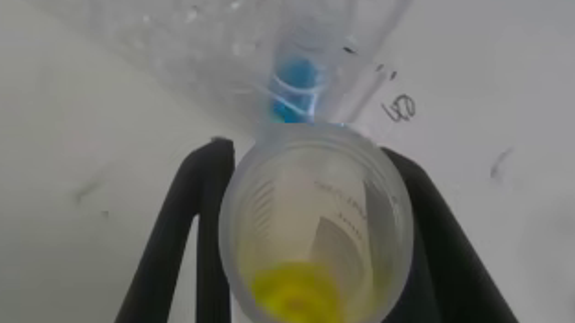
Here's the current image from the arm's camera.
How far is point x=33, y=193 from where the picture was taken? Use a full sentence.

Point x=33, y=193 appears at a camera distance of 12.7 inches.

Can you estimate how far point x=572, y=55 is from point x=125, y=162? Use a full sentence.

The segment joining point x=125, y=162 and point x=572, y=55 has a length of 10.8 inches.

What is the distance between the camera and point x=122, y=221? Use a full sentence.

Along the camera's viewing axis, point x=122, y=221 is 12.6 inches out.

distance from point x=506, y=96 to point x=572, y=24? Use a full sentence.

The distance of point x=506, y=96 from point x=572, y=24 is about 2.7 inches.

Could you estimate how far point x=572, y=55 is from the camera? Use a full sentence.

Judging by eye, point x=572, y=55 is 14.7 inches from the camera.

